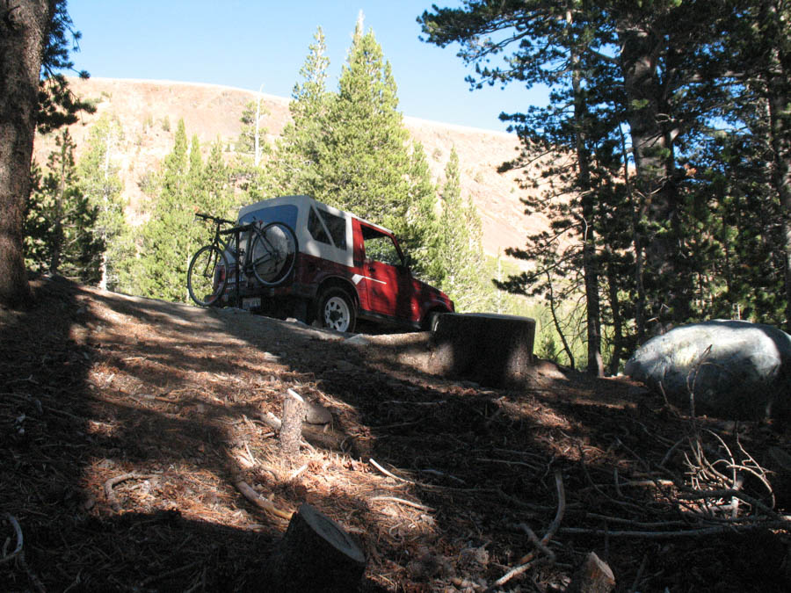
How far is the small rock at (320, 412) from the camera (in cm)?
330.3
